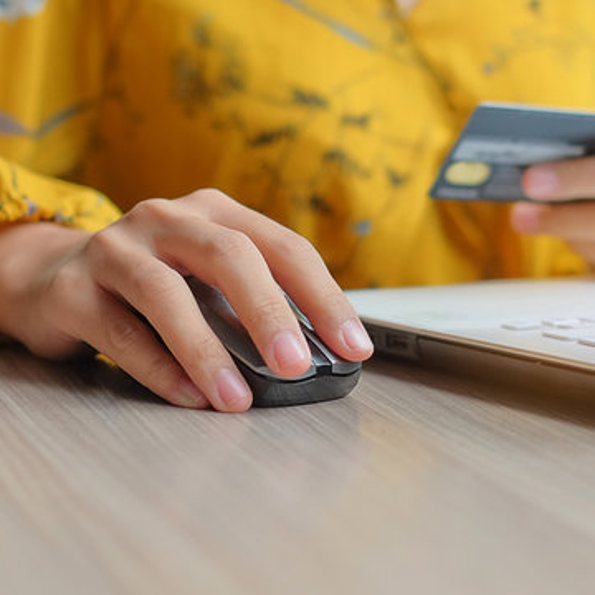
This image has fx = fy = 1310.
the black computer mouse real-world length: 93mm
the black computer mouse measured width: 49mm
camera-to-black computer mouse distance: 610mm
